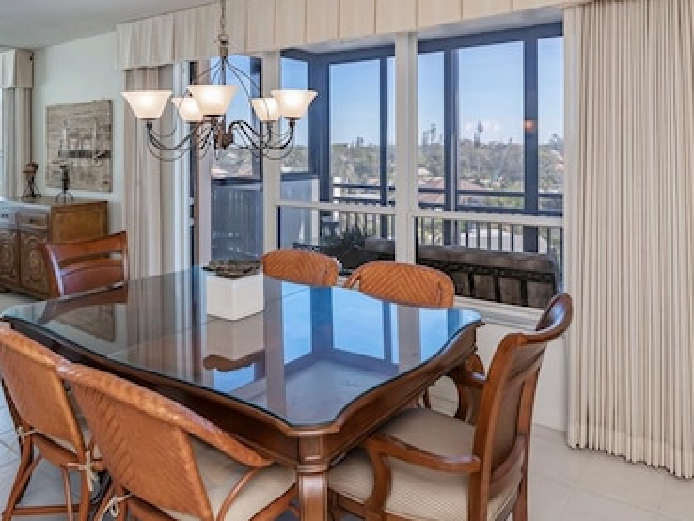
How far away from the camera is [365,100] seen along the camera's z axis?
3.74m

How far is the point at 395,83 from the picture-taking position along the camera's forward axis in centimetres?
327

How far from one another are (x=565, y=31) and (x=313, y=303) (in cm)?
181

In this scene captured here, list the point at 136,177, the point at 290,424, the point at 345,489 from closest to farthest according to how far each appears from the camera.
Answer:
the point at 290,424, the point at 345,489, the point at 136,177

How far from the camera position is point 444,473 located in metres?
1.63

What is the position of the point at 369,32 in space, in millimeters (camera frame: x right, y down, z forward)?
(140, -1361, 3150)

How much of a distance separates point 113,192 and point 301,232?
92.4 inches

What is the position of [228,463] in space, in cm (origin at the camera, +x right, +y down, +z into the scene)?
(-35, 61, 179)

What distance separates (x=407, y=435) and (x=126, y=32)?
4.26 metres

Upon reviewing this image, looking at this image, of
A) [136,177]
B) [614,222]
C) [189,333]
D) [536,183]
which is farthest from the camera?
[136,177]

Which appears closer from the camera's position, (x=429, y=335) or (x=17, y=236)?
(x=429, y=335)

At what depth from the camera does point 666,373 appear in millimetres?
2463

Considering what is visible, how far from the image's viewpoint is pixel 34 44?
5.68 meters

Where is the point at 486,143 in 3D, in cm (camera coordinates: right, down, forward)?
(85, -71, 322)

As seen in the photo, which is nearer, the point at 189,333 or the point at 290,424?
the point at 290,424

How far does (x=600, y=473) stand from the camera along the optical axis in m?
2.54

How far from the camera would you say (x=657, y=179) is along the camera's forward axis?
2.39 metres

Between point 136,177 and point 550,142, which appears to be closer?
point 550,142

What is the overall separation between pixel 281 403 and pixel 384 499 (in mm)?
437

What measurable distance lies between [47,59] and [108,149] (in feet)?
4.85

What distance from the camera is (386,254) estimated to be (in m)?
3.61

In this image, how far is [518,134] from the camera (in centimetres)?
310

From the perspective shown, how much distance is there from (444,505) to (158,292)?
169 cm
